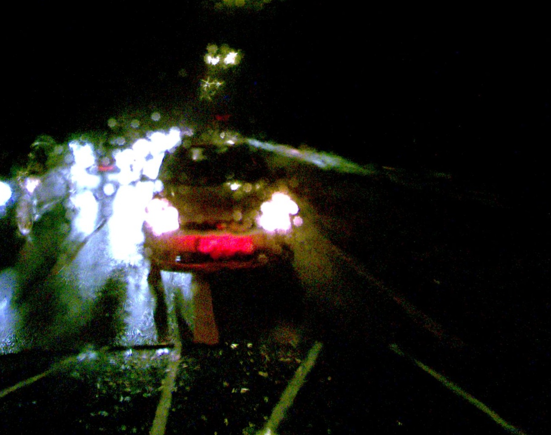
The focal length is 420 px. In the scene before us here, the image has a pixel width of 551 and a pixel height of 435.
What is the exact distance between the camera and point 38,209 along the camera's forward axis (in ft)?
20.7

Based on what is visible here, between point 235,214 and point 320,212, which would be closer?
point 235,214

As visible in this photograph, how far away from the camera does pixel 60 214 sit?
8.26m

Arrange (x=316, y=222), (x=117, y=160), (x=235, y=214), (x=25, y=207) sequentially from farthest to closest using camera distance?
(x=117, y=160) → (x=316, y=222) → (x=25, y=207) → (x=235, y=214)

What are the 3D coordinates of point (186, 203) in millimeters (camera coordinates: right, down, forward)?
(-924, -131, 4417)

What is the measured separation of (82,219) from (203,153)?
3.72 meters

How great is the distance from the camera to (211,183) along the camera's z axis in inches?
237

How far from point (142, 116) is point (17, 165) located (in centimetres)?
6573

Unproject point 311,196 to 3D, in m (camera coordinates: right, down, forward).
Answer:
(0.80, -0.49, 10.05)

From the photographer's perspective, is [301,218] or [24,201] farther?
[301,218]

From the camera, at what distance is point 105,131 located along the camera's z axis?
5592 centimetres

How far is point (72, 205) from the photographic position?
8.39 m

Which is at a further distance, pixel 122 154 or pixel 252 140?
pixel 252 140

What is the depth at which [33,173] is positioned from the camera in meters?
6.28

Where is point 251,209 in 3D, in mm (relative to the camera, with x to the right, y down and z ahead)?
(-244, -71, 4514)

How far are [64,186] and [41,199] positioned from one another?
131 cm

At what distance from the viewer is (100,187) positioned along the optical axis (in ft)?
41.1

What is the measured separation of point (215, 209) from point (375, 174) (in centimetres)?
474

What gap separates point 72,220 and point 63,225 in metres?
1.00

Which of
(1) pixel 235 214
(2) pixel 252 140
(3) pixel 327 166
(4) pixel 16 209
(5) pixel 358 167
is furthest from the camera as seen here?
(2) pixel 252 140

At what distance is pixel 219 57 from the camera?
160 feet

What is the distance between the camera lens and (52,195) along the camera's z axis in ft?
23.7

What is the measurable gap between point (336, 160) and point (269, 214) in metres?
6.44
